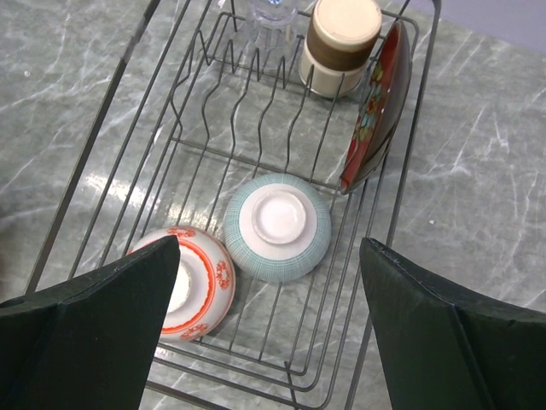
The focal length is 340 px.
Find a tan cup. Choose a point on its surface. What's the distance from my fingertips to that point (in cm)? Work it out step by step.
Where the fingertips would meet: pixel (267, 245), depth ≈ 14.9 cm
Tan cup: pixel (344, 26), depth ≈ 30.7 cm
Ahead = object depth - fingertip depth = 30.7 - 14.9 = 15.8 cm
Right of the fingertips ≈ 6.5 cm
Down from the fingertips ≈ -18.1 cm
Distance = √(ahead² + right² + down²) = √(15.8² + 6.5² + (-18.1)²) = 24.9 cm
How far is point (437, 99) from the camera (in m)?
0.419
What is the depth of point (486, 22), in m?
0.430
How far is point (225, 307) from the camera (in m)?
0.319
